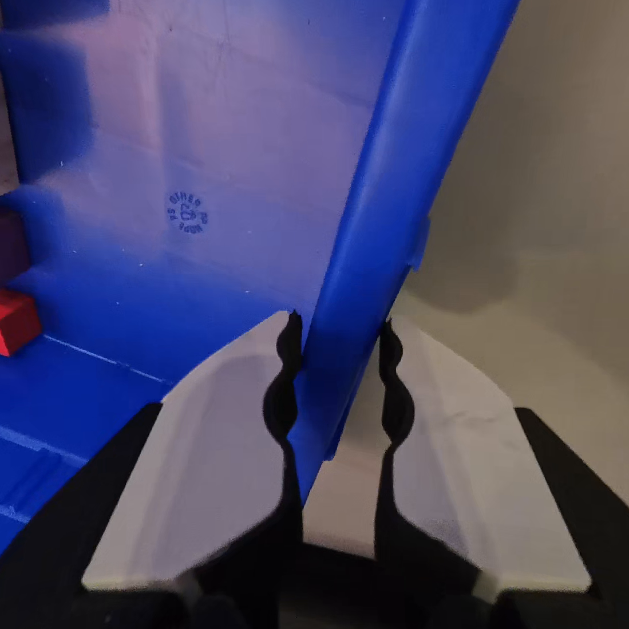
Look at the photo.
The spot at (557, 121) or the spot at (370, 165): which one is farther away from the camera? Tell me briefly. The spot at (557, 121), I'd say.
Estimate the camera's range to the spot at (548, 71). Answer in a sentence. That's 11.4 centimeters.
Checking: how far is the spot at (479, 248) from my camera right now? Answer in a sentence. The camera is 14.3 centimeters from the spot at (479, 248).
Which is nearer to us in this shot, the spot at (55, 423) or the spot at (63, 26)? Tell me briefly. The spot at (63, 26).
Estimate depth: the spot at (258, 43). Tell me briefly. Depth: 12.4 centimeters.
